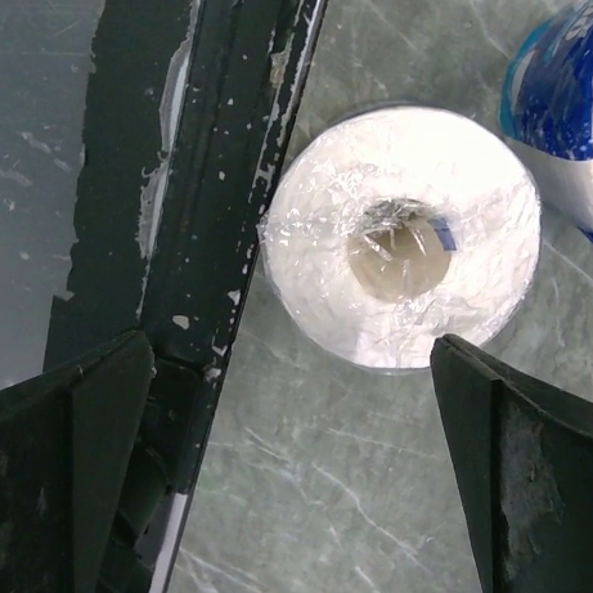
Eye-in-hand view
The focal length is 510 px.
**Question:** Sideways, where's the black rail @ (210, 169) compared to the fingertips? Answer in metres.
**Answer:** Close to 0.056 m to the left.

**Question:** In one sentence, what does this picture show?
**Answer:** It shows a plastic-wrapped white roll between the dark fingers of my gripper, on a marbled surface beside a scuffed black edge.

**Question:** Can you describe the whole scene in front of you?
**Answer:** A white roll wrapped in clear plastic stands on a grey-green marbled surface, with its hollow core facing up. A worn black edge with chipped paint runs along the left side, and part of a blue and white item shows at the upper right. The dark tips of my gripper come in from the lower corners.

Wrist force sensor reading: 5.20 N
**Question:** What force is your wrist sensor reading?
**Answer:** 5.20 N

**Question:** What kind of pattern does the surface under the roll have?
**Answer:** A marbled pattern with pale veins

